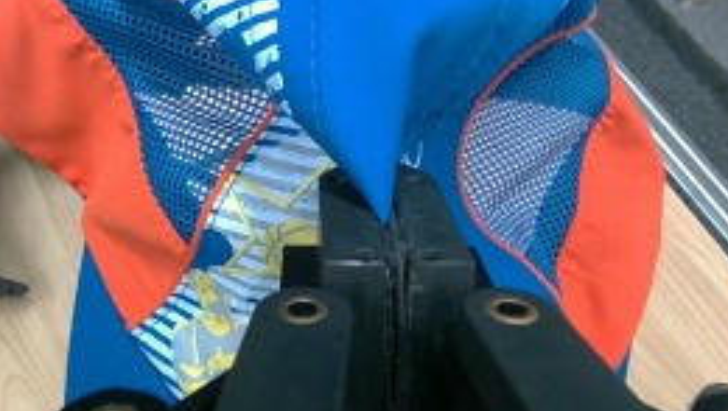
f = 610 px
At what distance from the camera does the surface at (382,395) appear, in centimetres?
That's 9 centimeters.

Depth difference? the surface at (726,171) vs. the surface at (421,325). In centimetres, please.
The surface at (726,171) sits 117 centimeters further back.

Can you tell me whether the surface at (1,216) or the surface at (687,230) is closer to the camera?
That would be the surface at (1,216).

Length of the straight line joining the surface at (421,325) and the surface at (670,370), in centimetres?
They're about 40 centimeters apart.

